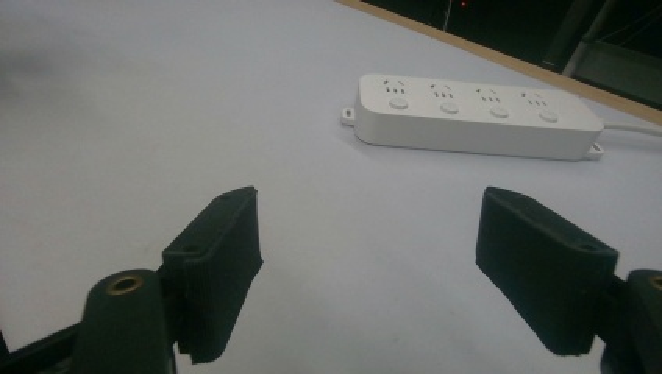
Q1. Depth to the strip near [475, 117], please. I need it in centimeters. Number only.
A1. 26.5

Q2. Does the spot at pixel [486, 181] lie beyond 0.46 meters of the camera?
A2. No.

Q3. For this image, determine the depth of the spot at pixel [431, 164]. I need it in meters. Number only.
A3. 0.269

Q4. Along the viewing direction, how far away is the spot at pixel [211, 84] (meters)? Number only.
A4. 0.327

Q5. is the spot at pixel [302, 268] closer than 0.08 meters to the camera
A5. No.

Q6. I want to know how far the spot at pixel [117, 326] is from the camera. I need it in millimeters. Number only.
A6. 55

